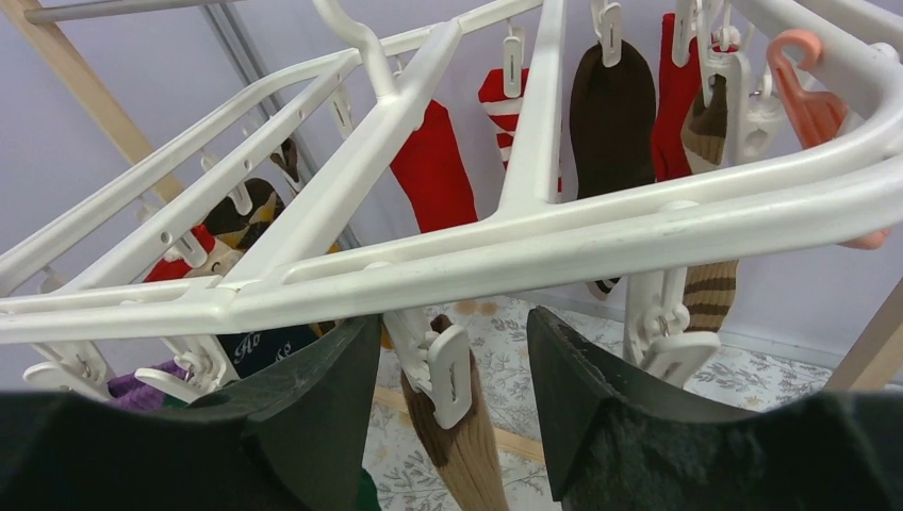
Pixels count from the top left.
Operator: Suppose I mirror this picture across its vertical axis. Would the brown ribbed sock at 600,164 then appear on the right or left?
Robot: Left.
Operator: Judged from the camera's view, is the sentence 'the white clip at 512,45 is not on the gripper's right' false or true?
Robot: False.
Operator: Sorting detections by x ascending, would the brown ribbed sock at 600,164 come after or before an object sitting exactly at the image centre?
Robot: After.
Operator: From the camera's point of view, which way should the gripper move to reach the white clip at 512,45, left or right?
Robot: Right.
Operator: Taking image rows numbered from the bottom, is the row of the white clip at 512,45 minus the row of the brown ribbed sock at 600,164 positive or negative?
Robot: Positive.
